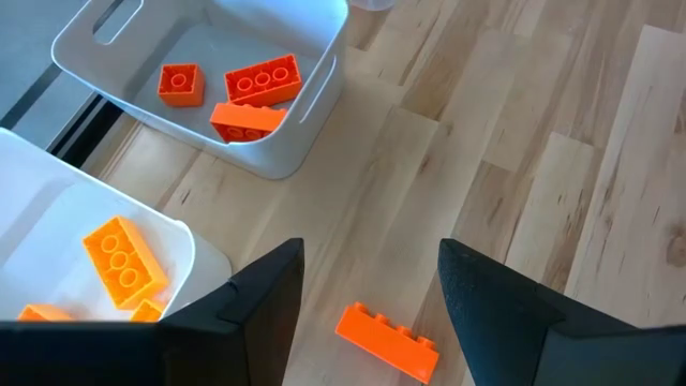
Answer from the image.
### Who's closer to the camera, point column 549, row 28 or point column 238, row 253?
point column 238, row 253

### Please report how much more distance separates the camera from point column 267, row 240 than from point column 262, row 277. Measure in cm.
19.9

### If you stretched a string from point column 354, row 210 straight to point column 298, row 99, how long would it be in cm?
10.1

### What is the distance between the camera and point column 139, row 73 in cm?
32.4

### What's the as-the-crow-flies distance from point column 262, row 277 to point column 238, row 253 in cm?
21.0

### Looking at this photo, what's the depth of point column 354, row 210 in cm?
27.9

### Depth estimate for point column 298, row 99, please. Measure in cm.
22.1

